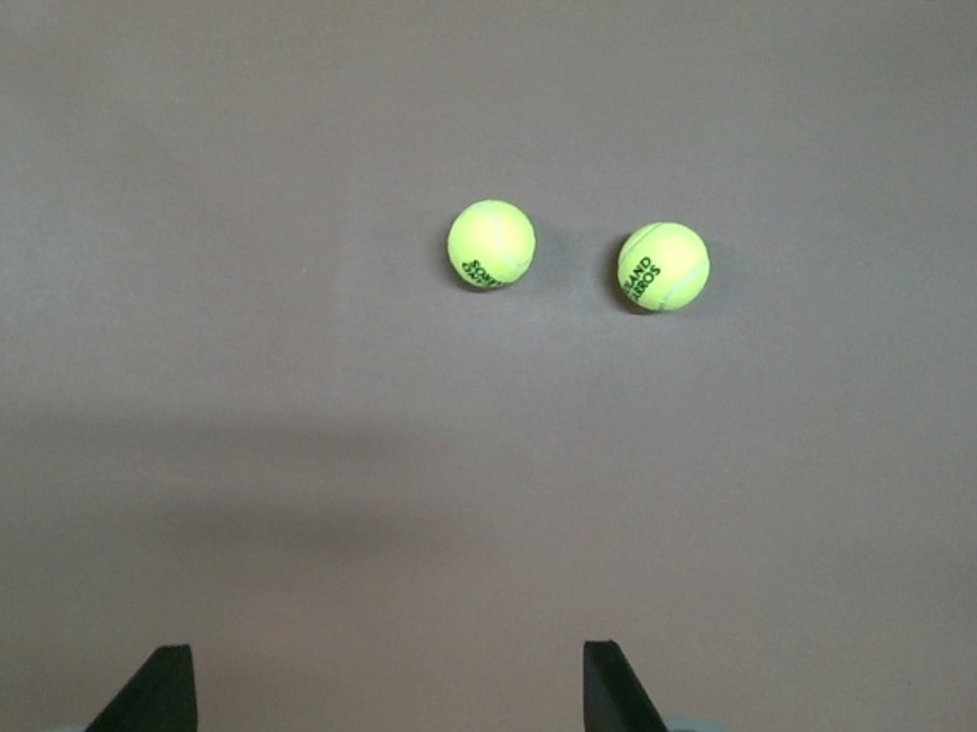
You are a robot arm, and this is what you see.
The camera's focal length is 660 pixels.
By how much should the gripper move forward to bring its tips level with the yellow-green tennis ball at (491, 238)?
35.4 cm
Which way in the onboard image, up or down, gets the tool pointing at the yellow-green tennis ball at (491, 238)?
up
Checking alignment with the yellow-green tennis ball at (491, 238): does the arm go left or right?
right
